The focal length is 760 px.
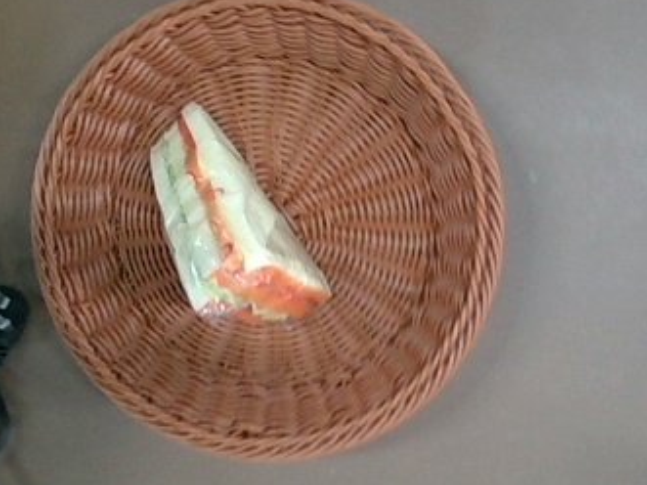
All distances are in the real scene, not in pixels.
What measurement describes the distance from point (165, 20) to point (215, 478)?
31.3 centimetres

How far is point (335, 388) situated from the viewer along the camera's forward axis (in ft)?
1.653

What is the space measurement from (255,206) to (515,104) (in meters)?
0.189

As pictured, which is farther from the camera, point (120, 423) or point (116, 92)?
point (120, 423)

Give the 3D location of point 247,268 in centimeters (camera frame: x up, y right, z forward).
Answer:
(-1.4, -4.0, 39.6)

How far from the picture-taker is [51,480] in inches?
21.75

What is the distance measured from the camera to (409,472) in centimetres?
52.8

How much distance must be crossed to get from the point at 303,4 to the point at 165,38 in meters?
0.087

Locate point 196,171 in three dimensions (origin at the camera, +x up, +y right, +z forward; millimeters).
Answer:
(41, -74, 446)

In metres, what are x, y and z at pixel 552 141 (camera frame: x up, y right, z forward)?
(0.065, 0.150, 0.498)

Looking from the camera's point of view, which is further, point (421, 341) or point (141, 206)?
point (141, 206)

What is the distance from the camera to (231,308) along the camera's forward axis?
405 millimetres

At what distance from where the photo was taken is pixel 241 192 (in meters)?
0.425

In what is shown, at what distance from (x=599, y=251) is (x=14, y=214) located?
0.401 m

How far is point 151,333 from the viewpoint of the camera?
519mm

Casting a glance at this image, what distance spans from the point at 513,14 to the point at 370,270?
0.188 metres

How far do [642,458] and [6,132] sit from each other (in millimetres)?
494

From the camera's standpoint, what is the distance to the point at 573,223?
50.2 cm

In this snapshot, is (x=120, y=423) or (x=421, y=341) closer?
(x=421, y=341)

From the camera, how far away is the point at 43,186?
1.561ft

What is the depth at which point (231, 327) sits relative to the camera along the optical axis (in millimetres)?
516
